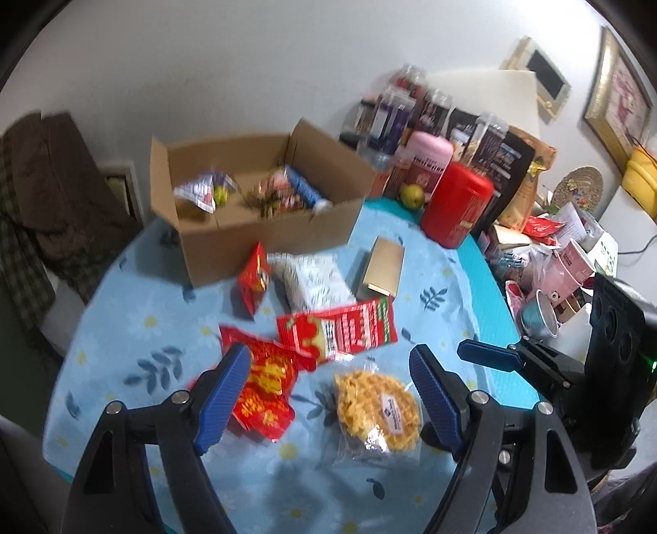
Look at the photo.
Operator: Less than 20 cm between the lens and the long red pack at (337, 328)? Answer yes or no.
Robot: No
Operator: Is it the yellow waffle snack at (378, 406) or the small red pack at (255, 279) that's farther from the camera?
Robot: The small red pack
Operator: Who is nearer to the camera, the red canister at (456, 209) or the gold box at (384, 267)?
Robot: The gold box
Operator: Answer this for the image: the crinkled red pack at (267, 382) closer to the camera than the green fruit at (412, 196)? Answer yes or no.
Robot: Yes
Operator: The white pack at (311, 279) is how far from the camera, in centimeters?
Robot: About 26.0 cm
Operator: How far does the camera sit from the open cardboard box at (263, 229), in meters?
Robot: About 0.250 m
